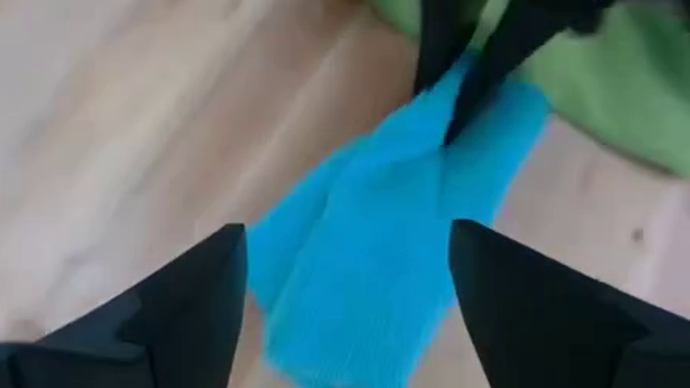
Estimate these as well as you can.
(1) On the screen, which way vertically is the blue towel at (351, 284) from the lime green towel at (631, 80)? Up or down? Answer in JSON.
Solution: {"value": "down"}
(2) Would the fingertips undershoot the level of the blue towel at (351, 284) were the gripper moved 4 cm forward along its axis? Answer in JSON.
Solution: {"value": true}
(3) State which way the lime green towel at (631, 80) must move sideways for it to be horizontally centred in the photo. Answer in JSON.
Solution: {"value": "left"}
